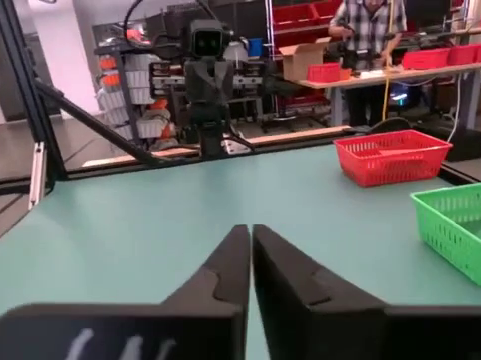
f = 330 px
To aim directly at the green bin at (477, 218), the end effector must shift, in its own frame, down.
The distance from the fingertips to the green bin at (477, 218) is 39.0 centimeters.
